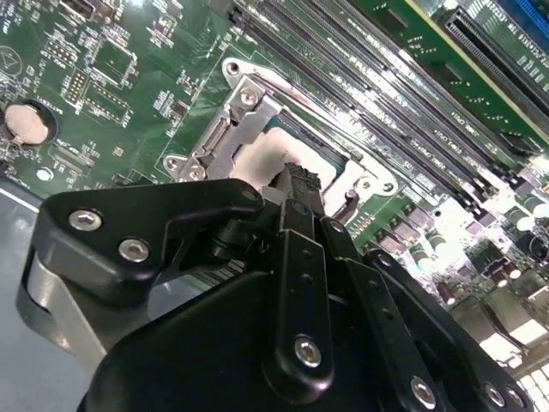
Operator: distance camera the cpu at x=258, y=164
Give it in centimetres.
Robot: 16.3
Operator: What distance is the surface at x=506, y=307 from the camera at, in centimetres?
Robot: 18.6
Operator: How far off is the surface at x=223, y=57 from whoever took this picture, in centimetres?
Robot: 14.7
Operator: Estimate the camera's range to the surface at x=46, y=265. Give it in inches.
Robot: 2.7
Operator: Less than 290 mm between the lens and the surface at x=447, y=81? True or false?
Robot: true
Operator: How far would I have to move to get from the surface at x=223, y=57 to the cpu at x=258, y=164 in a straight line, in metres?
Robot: 0.050
